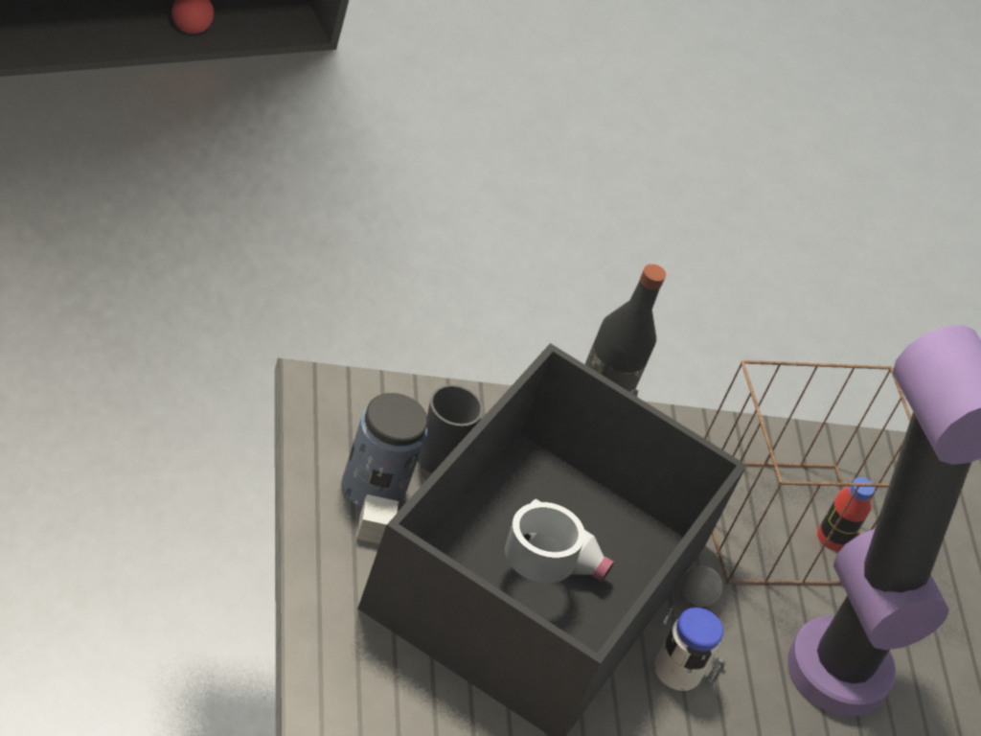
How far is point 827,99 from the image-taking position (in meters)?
4.807

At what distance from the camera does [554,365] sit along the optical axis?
2923mm

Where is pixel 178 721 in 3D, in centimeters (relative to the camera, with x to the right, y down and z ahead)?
(-46.8, 53.0, 337.3)

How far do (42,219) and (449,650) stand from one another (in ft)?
5.241

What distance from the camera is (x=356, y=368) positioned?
3.038 m

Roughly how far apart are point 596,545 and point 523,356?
4.035 ft

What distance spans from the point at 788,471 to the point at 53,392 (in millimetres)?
1306

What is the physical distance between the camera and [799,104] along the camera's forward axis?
15.649ft

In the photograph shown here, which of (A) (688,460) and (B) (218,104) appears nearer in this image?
(A) (688,460)

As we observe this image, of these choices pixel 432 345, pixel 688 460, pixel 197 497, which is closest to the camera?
pixel 688 460

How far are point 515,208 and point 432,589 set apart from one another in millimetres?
1755

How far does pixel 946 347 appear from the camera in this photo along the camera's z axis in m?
2.441

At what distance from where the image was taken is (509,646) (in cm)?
265.8

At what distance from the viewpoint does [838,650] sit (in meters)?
2.811

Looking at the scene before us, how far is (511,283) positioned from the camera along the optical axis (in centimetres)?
418.6

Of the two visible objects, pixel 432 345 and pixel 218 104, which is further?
pixel 218 104

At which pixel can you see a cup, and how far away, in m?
[448, 423], 2.859 m

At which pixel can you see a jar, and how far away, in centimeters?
(689,649), 274.6 centimeters

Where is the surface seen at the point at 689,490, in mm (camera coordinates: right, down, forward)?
(259, 159, 2923)
